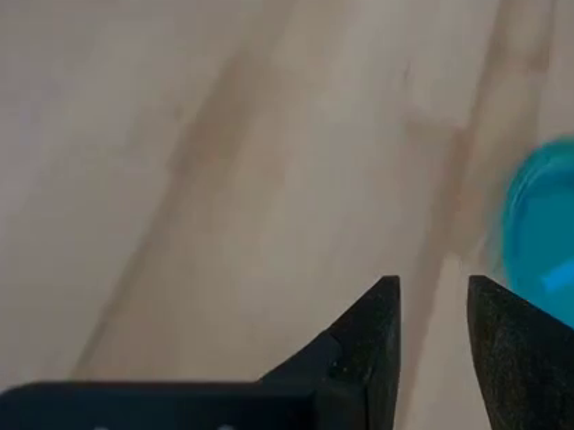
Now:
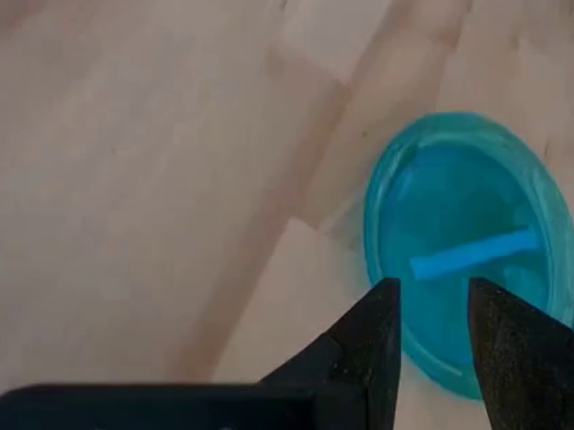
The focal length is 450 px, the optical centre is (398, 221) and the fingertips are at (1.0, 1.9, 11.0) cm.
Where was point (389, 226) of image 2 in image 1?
[521, 248]
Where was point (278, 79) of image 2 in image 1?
[414, 140]
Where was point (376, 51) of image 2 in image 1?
[484, 91]
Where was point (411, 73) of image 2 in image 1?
[515, 106]
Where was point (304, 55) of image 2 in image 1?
[429, 113]
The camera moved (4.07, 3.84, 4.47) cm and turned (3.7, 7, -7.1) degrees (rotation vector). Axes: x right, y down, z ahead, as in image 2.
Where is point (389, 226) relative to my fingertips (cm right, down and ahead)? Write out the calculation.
Match in image 1: (521, 248)
Lens distortion: small
Corrected for the turn = (521, 248) rotated by (-3.7, -7, 7.1) degrees = (458, 288)
Disparity in x = 458 - 389 = 69 px
Pixels from centre = 458 - 398 = 60 px
Depth = (focal length * move right - pixels from centre * move ahead) / disparity = (450 * 4.07 - 60 * 4.47) / 69 = (1831.5 - 268.2) / 69 = 1563.3 / 69 = 22.7 cm
Right of the camera = (x - centre x) * depth / focal length = (389 - 398) * 22.7 / 450 = -0.5 cm
Down from the camera = (y - centre y) * depth / focal length = (226 - 221) * 22.7 / 450 = 0.3 cm
From the fingertips = (right, down, depth) - fingertips = (-0.5, 0.3, 22.7) - (1.0, 1.9, 11.0) = (-1.5, -1.6, 11.7) cm
Would the fingertips close on that exact spot? no
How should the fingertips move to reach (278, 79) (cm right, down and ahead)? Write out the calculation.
Match in image 1: (414, 140)
Lens distortion: small
Corrected for the turn = (414, 140) rotated by (-3.7, -7, 7.1) degrees = (367, 169)
Disparity in y = 169 - 79 = 90 px
Pixels from centre = 169 - 221 = -52 px
Depth = (focal length * move down - pixels from centre * move ahead) / disparity = (450 * 3.84 - (-52) * 4.47) / 90 = (1728 - (-232.44)) / 90 = 1960.44 / 90 = 21.8 cm
Right of the camera = (x - centre x) * depth / focal length = (278 - 398) * 21.8 / 450 = -5.8 cm
Down from the camera = (y - centre y) * depth / focal length = (79 - 221) * 21.8 / 450 = -6.9 cm
From the fingertips = (right, down, depth) - fingertips = (-5.8, -6.9, 21.8) - (1.0, 1.9, 11.0) = (-6.8, -8.8, 10.8) cm
Would the fingertips close on that exact spot? no
